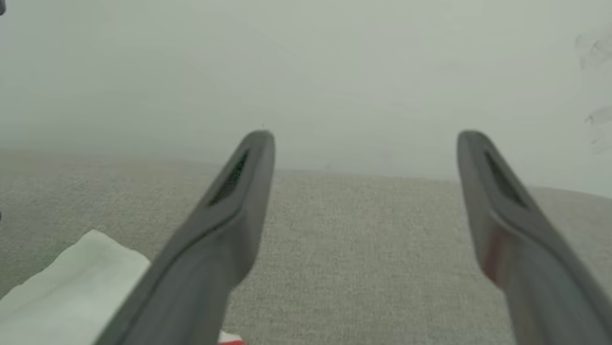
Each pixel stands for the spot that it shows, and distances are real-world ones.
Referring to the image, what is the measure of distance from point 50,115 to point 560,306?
67.8 cm

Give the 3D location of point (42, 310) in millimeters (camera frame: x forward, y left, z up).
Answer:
(266, 139, -72)

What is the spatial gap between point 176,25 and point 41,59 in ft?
0.587

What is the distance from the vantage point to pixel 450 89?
0.557m

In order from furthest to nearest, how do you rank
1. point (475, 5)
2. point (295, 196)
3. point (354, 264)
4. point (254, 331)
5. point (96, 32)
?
1. point (96, 32)
2. point (475, 5)
3. point (295, 196)
4. point (354, 264)
5. point (254, 331)

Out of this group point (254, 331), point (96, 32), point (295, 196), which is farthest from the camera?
point (96, 32)

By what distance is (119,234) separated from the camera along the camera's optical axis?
1.101ft

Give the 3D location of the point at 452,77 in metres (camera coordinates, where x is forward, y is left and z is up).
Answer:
(0.550, -0.183, 0.119)

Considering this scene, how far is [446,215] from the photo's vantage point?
378 mm

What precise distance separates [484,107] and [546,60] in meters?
0.094

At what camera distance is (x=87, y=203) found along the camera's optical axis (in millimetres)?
371

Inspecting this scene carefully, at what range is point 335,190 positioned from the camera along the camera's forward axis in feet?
1.350

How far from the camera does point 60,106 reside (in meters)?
0.619

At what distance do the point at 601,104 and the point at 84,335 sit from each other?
597 millimetres

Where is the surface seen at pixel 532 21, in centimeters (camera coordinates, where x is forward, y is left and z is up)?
(50.8, -27.0, 18.0)

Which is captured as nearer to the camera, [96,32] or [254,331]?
[254,331]

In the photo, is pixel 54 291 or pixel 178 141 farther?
pixel 178 141

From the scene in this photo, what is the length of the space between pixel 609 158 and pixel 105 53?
0.671 meters

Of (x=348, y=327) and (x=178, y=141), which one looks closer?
(x=348, y=327)

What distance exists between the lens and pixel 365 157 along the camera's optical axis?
613mm

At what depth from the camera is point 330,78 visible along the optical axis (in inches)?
22.31

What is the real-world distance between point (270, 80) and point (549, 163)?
0.389m

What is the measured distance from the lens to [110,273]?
0.973ft
